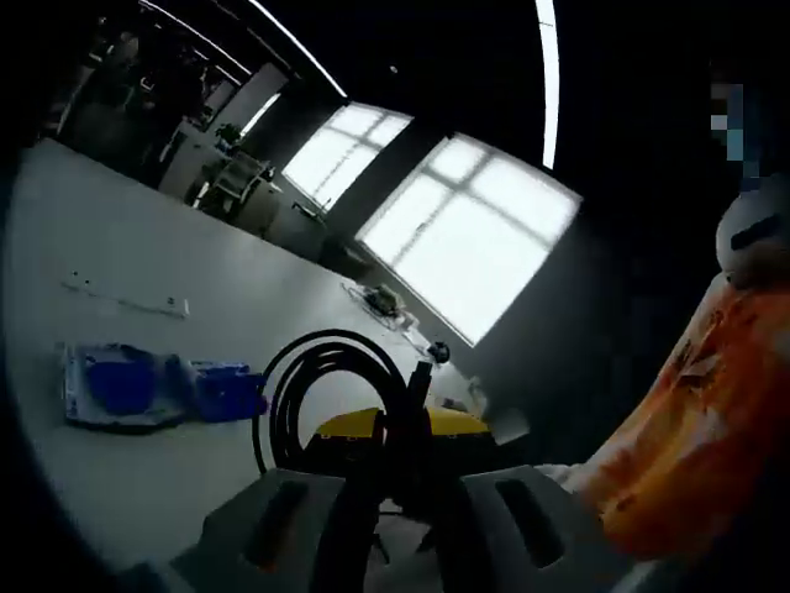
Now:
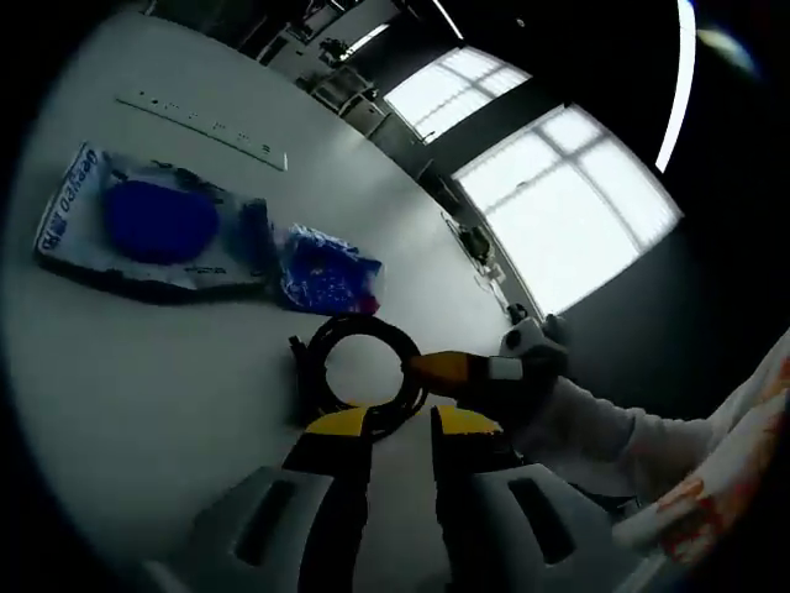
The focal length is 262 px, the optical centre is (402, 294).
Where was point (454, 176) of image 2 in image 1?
[357, 236]
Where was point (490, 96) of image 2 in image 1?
[378, 149]
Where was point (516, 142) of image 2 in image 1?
[408, 188]
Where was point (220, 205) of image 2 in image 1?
[152, 366]
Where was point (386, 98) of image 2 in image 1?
[284, 172]
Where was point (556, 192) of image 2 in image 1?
[454, 224]
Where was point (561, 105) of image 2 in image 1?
[444, 138]
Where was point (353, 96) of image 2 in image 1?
[252, 181]
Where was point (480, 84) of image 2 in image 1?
[367, 138]
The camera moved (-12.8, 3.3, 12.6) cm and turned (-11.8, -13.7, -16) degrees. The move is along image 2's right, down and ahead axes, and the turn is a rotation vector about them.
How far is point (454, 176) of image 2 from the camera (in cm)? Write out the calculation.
In image 1: (357, 236)
Lens distortion: too large to triangulate
Depth by eye ≈ 254.7 cm
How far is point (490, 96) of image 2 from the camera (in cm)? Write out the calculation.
In image 1: (378, 149)
Lens distortion: too large to triangulate
Depth by eye ≈ 246.0 cm
